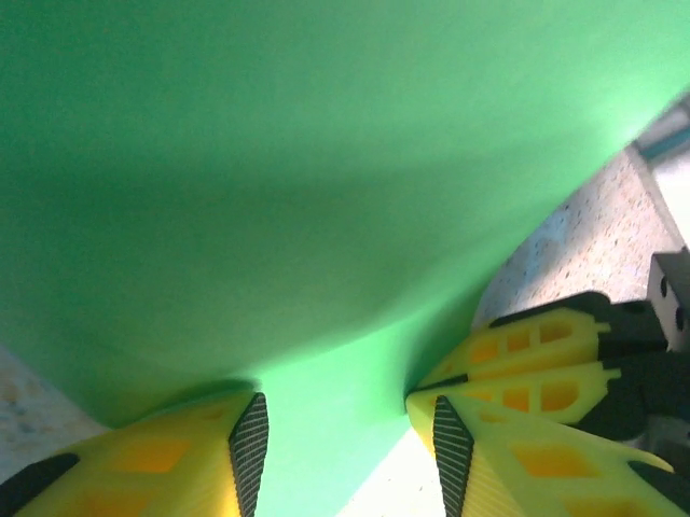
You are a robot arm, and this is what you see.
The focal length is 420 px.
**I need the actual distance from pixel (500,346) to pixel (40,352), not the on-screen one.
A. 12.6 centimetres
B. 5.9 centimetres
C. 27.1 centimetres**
A

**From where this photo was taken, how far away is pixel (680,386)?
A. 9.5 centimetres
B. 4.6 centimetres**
A

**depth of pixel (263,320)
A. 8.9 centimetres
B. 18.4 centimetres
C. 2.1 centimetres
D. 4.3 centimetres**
A

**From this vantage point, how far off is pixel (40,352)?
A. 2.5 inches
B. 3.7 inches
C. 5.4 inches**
A

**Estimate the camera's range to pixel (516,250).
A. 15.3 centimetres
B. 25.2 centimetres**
A

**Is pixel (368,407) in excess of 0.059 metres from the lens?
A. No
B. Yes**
B

